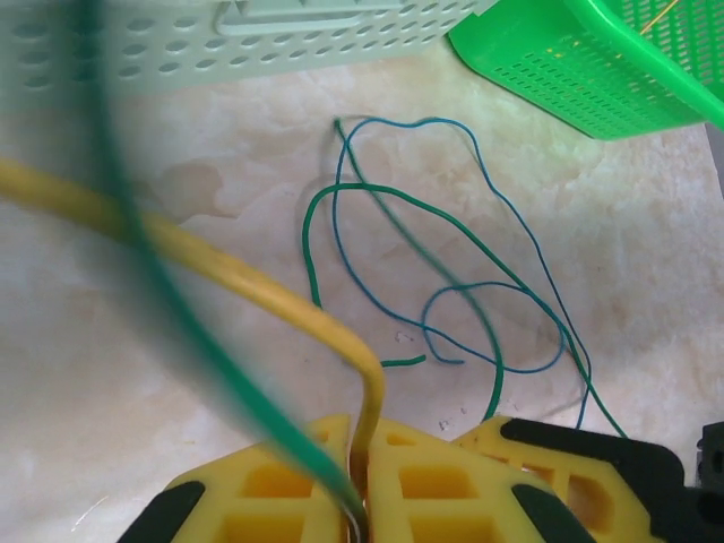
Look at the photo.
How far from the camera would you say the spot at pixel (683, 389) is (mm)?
Roughly 384 millimetres.
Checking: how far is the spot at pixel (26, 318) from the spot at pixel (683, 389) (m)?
About 0.471 metres, straight-line.
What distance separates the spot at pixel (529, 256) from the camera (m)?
Depth: 0.302 metres.
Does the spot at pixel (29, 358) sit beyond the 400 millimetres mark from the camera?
No
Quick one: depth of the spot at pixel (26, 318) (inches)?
The spot at pixel (26, 318) sits about 6.0 inches away.
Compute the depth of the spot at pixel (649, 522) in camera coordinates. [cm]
Roughly 9.4 centimetres from the viewpoint.
